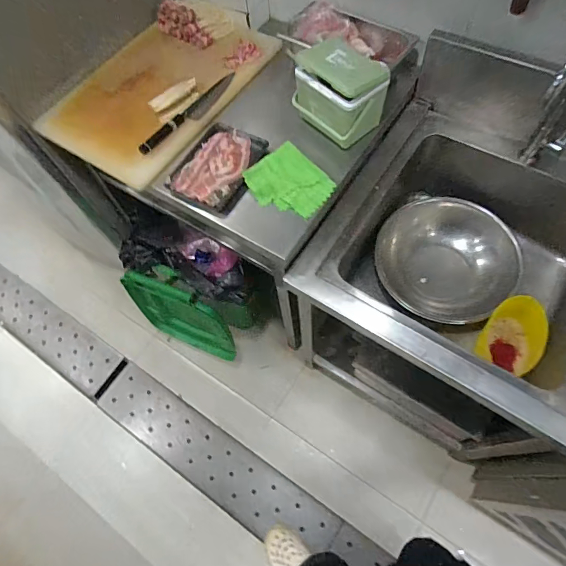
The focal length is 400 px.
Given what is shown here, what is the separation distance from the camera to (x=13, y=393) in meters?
1.565

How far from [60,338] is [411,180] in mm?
1473

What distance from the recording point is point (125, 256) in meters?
1.206

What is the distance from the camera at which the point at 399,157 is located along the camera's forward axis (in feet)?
3.393

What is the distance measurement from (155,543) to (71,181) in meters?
1.198

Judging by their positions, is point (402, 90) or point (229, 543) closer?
point (402, 90)

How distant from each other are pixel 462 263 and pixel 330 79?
59.5cm

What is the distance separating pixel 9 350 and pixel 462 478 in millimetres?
1777

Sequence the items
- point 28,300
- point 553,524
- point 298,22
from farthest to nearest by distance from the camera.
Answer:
point 28,300 > point 298,22 > point 553,524

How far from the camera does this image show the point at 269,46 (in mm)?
1089

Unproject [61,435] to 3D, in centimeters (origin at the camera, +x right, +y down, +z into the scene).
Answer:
(-81.4, 56.1, 145.5)

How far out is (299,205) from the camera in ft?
2.800

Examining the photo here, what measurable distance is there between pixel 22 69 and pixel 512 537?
6.246ft

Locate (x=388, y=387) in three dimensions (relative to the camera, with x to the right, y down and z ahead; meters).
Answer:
(0.337, 0.334, 1.262)

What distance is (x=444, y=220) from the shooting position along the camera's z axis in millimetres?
1064

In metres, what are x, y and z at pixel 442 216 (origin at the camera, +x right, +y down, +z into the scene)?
(0.428, -0.177, 1.062)

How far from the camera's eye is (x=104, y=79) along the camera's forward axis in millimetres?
1106

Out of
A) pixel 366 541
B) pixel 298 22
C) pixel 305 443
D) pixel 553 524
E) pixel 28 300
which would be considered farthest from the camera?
pixel 28 300

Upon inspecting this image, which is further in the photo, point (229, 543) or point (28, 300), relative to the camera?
point (28, 300)

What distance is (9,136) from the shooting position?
105.9 cm

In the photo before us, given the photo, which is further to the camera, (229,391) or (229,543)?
(229,391)

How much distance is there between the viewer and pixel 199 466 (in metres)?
1.392

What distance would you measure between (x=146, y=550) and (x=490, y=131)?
1.632 meters
